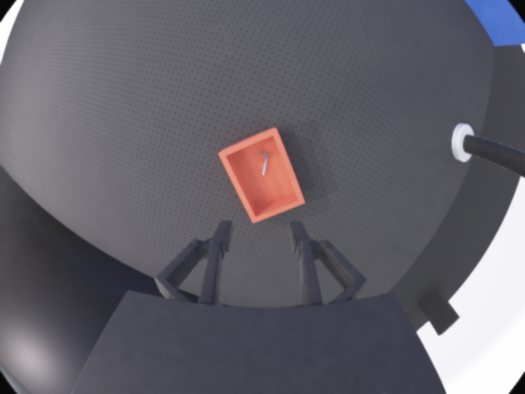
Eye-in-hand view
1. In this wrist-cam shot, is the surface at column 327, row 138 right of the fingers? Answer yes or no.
Yes.
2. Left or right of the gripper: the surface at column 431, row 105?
Right.
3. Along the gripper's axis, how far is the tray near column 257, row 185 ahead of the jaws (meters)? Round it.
0.15 m.
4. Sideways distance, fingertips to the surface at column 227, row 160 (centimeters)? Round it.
Left 5 cm.
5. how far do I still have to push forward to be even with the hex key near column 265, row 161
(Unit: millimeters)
142 mm.
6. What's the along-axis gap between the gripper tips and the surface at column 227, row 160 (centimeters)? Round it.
12 cm.
